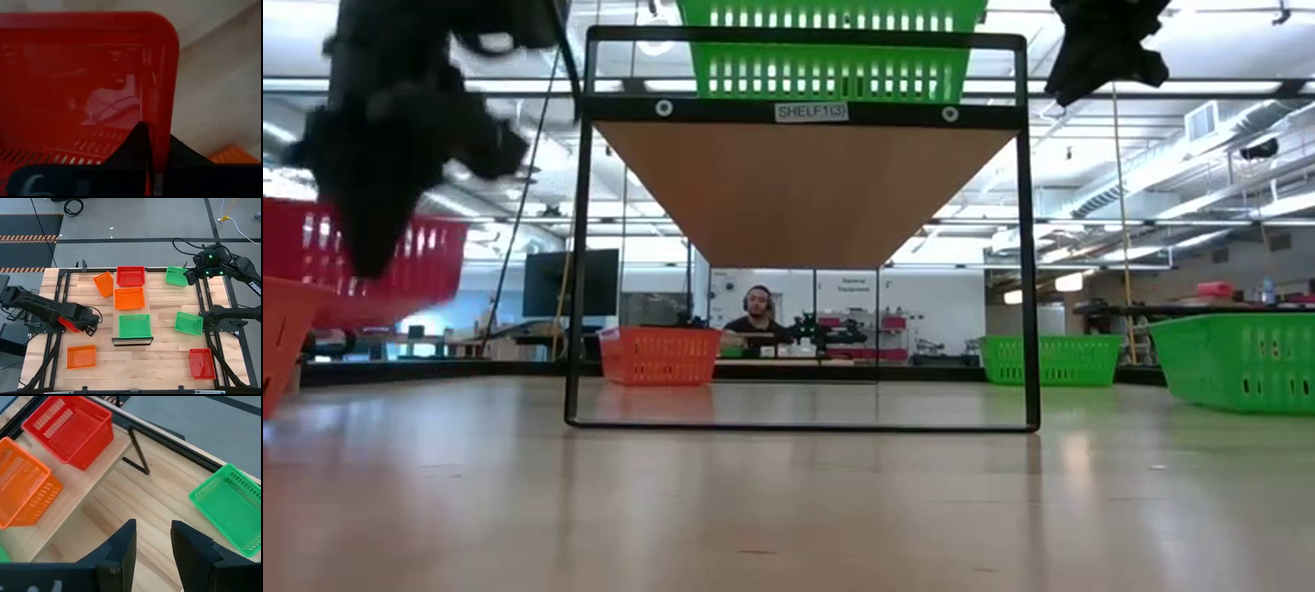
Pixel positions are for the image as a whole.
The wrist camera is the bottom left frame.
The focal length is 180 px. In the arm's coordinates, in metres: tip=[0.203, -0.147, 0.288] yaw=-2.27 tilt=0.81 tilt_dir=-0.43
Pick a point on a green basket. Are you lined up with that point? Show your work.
Green basket: pixel (243, 507)
Where the gripper would land if it went straight down: (181, 558)
Error right in the picture ≈ 0.144 m
Error up in the picture ≈ 0.103 m
Picture right, in the arm's axes = (cos(yaw), sin(yaw)) = (cos(-2.27), sin(-2.27)) = (-0.644, -0.765)
Picture up, in the arm's axes = (-sin(yaw), cos(yaw)) = (0.765, -0.644)
Move = error right × picture right + error up × picture up = 0.144 × (-0.644, -0.765) + 0.103 × (0.765, -0.644) = (-0.014, -0.176) m
Goal = tip + move = (0.203, -0.147) + (-0.014, -0.176) = (0.189, -0.323) m
Length of the move = √((-0.014)² + (-0.176)²) = 0.177 m
Lined up (within 0.02 m)? 0.177 ≥ 0.02, so no
